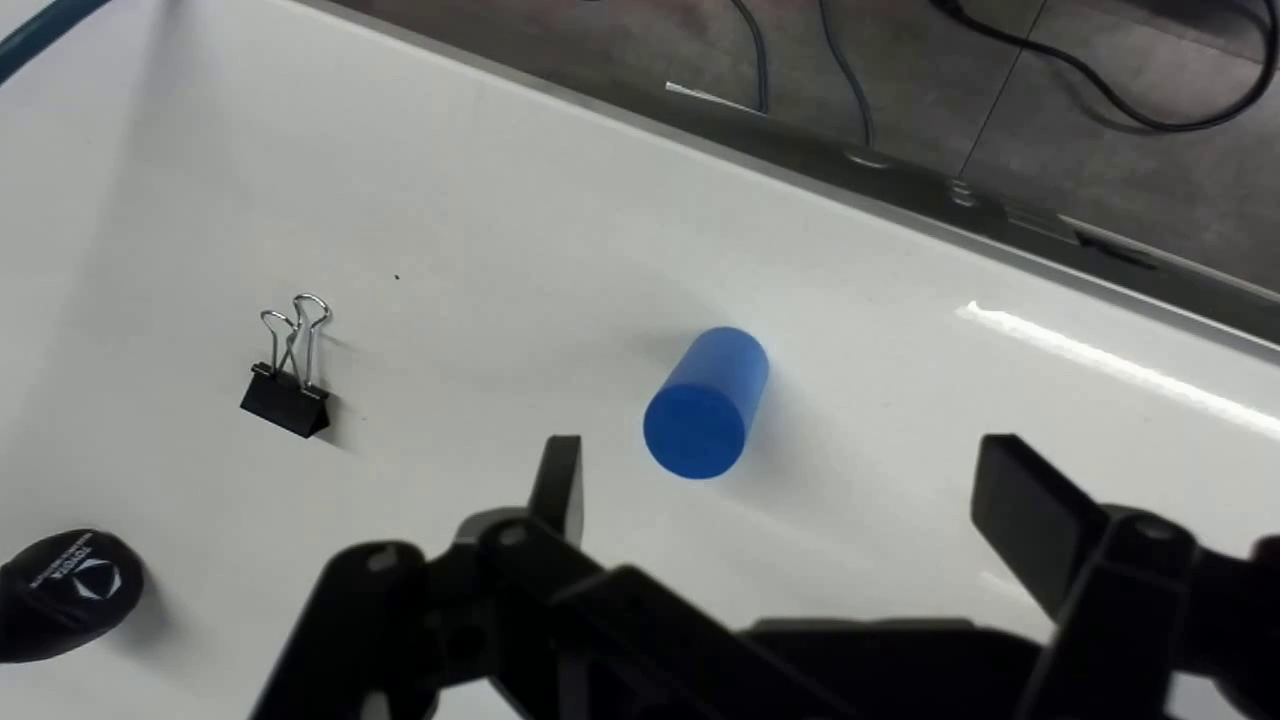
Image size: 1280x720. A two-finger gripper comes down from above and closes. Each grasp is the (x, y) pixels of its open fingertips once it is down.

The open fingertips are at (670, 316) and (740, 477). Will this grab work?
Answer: Yes

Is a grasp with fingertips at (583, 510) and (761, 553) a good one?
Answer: No

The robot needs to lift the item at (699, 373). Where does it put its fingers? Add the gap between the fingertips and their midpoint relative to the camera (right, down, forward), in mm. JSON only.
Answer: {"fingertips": [[642, 354], [787, 436]], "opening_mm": 52, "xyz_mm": [22, 9, 230]}

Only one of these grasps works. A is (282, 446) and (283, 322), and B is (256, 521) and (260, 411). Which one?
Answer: A

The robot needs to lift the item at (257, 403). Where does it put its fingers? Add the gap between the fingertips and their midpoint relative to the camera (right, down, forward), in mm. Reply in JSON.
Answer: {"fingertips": [[293, 449], [301, 333]], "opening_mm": 56, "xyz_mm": [-150, 12, 317]}

